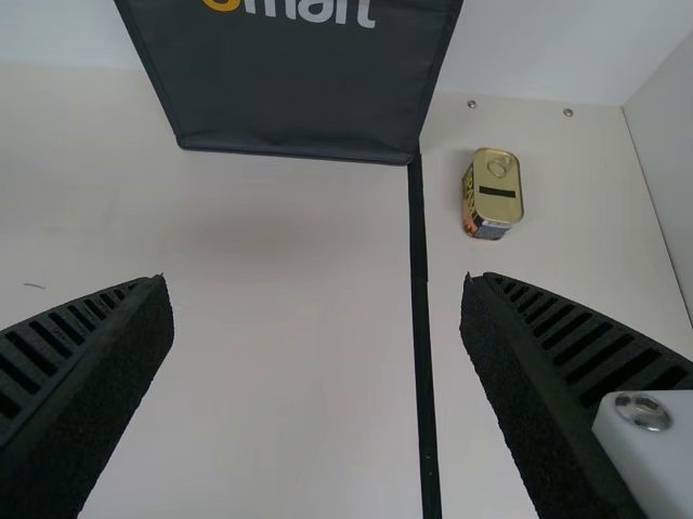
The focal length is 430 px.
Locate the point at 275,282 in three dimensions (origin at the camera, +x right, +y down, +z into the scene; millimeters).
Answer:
(-78, 26, 461)

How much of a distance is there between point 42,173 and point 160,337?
20.43 inches

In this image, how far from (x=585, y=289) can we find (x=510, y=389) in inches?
18.44

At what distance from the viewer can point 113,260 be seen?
0.459 metres

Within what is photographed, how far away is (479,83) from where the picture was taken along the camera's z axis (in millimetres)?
597

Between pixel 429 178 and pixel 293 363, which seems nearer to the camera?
pixel 293 363

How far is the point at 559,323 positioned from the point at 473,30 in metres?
0.542

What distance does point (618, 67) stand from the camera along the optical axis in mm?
563

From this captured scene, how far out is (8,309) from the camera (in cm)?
42.9

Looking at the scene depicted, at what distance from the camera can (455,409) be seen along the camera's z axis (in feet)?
1.370

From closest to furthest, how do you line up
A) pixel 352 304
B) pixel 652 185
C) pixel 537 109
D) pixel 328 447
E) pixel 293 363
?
pixel 328 447 < pixel 293 363 < pixel 352 304 < pixel 652 185 < pixel 537 109

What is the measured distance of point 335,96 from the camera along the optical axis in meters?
0.450

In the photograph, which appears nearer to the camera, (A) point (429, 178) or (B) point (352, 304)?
(B) point (352, 304)

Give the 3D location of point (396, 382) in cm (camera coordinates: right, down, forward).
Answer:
(4.9, 12.3, 42.5)

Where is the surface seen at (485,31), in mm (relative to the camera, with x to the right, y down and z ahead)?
(172, -284, 525)

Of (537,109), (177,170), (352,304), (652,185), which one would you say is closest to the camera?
(352,304)

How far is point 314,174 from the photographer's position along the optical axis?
52.6 centimetres

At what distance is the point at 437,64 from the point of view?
0.409 metres

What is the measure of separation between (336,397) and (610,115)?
0.558m

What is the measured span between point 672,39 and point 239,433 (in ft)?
2.229

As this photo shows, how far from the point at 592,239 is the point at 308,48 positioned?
1.303ft

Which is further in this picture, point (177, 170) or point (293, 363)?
point (177, 170)

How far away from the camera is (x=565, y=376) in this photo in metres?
0.075
